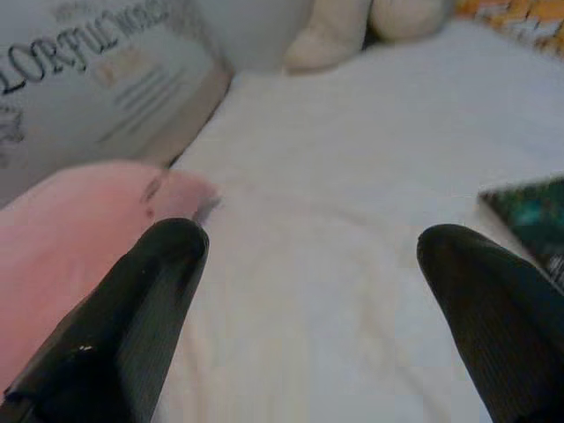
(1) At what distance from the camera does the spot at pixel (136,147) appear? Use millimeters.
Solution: 714 mm
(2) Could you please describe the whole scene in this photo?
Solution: The photo looks across a pale, slightly wrinkled fabric surface, with two dark gripper fingers reaching in from the bottom. On the left are a soft pink object and a light cushion-like item with dark lettering, and beige rounded shapes sit at the top. A dark green item is at the right edge, and something with an orange and white pattern is in the top right corner.
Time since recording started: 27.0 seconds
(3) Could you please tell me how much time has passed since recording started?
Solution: 27.0 seconds have passed since recording started.
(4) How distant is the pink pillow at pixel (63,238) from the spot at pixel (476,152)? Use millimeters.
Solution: 520 mm
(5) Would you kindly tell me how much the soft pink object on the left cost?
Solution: The photo can't show its price.
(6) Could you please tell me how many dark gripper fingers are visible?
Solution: There are two dark gripper fingers visible.
